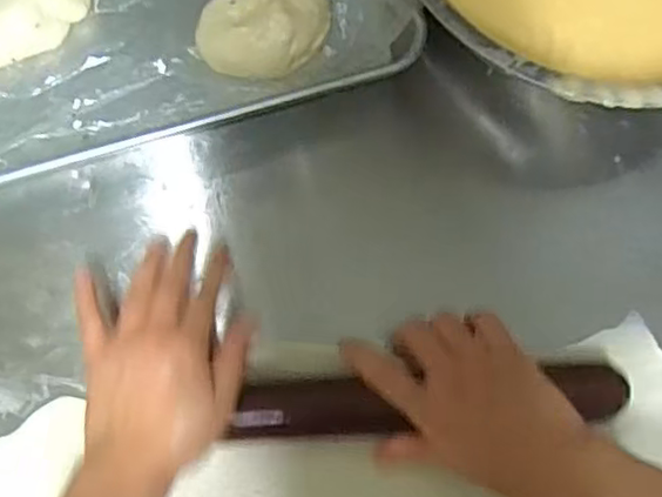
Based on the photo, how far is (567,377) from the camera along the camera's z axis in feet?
1.67

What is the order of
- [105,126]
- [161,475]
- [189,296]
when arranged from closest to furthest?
1. [161,475]
2. [189,296]
3. [105,126]

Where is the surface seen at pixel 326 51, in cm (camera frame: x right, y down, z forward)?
(-0.5, -14.1, 54.8)

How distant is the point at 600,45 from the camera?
20.91 inches

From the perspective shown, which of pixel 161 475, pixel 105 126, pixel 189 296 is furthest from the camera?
pixel 105 126

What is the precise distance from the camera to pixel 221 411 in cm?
43.0

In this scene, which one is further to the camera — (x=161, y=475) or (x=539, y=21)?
(x=539, y=21)

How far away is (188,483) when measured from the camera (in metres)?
0.48

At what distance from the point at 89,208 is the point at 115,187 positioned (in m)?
0.02

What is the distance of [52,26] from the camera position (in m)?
0.53

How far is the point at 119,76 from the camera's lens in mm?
539

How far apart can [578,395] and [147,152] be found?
0.34 meters

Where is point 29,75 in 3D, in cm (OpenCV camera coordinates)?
(-22.4, -12.7, 54.6)

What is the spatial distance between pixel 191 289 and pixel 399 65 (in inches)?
8.09

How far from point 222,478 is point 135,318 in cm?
12.3

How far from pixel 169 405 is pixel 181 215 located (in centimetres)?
16.0

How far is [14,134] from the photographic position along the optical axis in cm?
52.2

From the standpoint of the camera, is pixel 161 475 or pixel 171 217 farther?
pixel 171 217

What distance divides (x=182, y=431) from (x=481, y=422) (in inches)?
6.77

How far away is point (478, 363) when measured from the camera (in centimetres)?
44.2

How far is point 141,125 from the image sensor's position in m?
0.53

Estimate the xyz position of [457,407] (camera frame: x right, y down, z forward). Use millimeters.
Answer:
(73, 94, 435)
